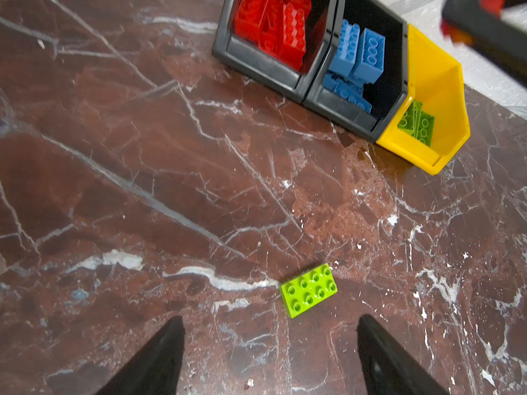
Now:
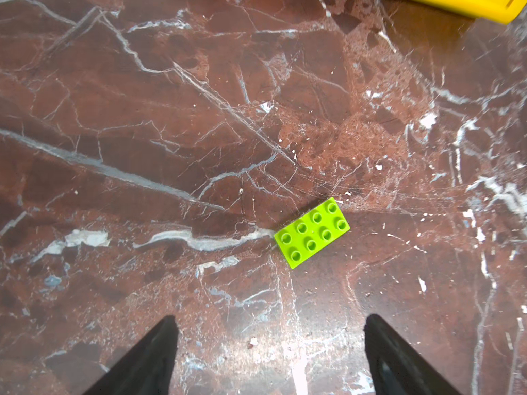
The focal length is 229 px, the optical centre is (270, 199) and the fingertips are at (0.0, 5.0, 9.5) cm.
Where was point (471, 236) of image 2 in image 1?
[418, 313]
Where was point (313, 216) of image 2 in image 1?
[313, 275]
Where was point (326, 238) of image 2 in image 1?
[320, 296]
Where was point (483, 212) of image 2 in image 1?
[426, 295]
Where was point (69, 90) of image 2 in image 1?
[139, 133]
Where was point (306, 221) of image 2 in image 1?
[307, 279]
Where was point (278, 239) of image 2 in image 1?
[285, 290]
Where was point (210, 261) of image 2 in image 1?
[225, 299]
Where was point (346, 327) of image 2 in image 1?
[326, 379]
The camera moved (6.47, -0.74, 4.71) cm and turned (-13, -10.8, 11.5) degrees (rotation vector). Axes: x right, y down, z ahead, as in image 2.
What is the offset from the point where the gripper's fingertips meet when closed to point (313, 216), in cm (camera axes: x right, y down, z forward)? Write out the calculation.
In image 1: (313, 275)
Lens distortion: small
Corrected for the turn = (313, 275) rotated by (13, 10.8, -11.5) degrees = (366, 209)
Shift in x = 366 - 313 = 53 px
Pixels from centre = 366 - 270 = 96 px
Depth = (focal length * move right - pixels from centre * move ahead) / shift = (229 * 6.47 - 96 * 4.71) / 53 = (1481.63 - 452.16) / 53 = 1029.47 / 53 = 19.4 cm
Right of the camera = (x - centre x) * depth / focal length = (313 - 270) * 19.4 / 229 = 3.6 cm
Down from the camera = (y - centre y) * depth / focal length = (216 - 199) * 19.4 / 229 = 1.4 cm
From the fingertips = (right, down, depth) - fingertips = (3.6, 1.4, 19.4) - (0.0, 5.0, 9.5) = (3.6, -3.6, 9.9) cm
Between the fingers? no
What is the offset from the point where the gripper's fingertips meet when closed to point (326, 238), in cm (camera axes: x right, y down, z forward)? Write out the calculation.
In image 1: (320, 296)
Lens distortion: small
Corrected for the turn = (320, 296) rotated by (13, 10.8, -11.5) degrees = (377, 228)
Shift in x = 377 - 326 = 51 px
Pixels from centre = 377 - 270 = 107 px
Depth = (focal length * move right - pixels from centre * move ahead) / shift = (229 * 6.47 - 107 * 4.71) / 51 = (1481.63 - 503.97) / 51 = 977.66 / 51 = 19.2 cm
Right of the camera: about 4.6 cm
Down from the camera: about 3.1 cm
From the fingertips = (right, down, depth) - fingertips = (4.6, 3.1, 19.2) - (0.0, 5.0, 9.5) = (4.6, -1.9, 9.7) cm
Between the fingers? no
